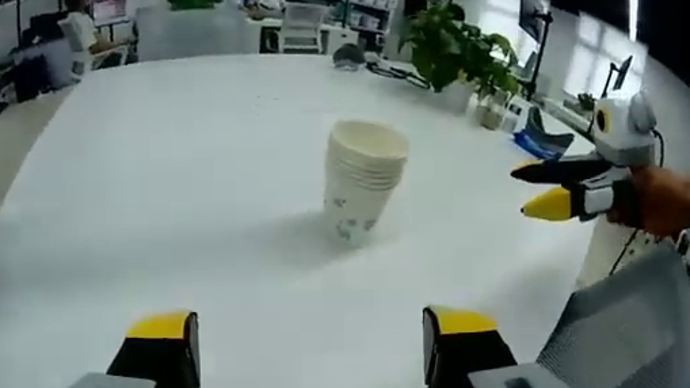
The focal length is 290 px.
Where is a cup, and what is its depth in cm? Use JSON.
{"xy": [365, 159], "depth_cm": 22.7}
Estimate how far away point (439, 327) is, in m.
0.081
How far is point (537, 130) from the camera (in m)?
0.611
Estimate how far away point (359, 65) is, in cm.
101.8
